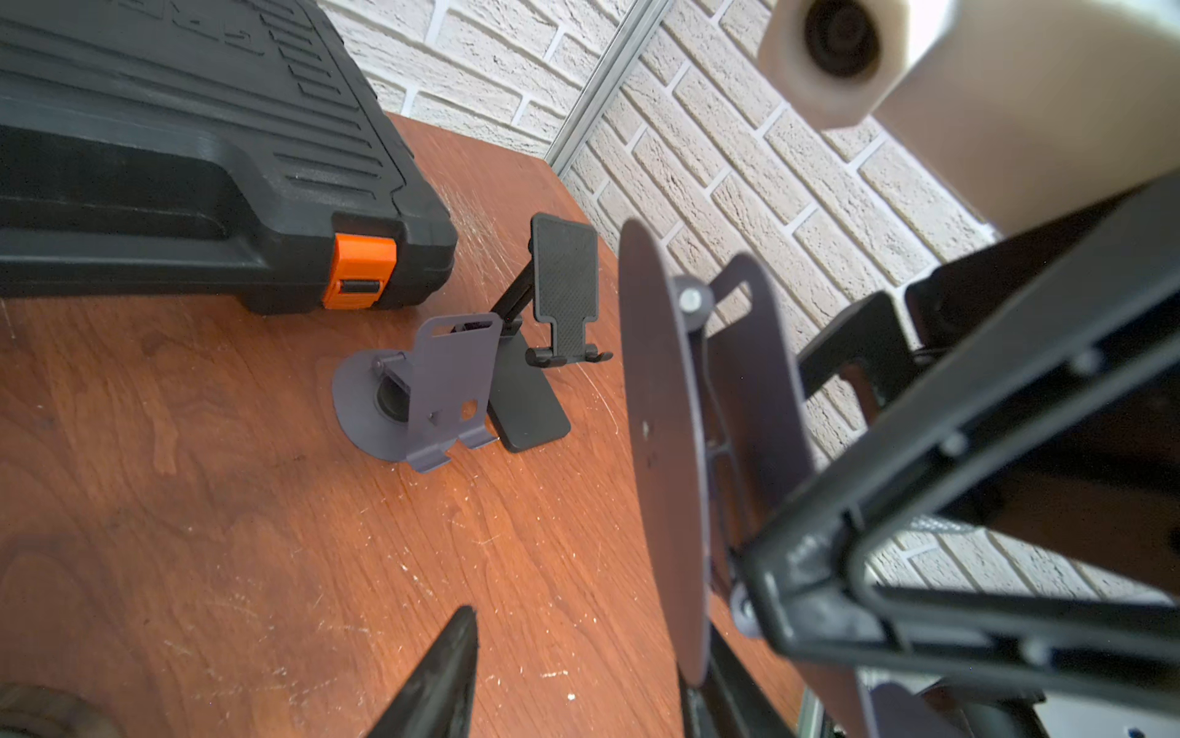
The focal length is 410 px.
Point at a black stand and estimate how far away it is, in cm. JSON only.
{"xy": [555, 283], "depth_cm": 28.7}
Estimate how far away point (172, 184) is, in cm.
20.2
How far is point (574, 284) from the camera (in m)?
0.300
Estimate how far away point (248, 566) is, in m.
0.190
